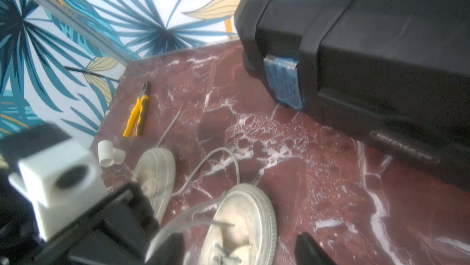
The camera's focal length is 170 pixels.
gripper-frame up/down to the shoe seen at (236, 257)	down: 15 centimeters
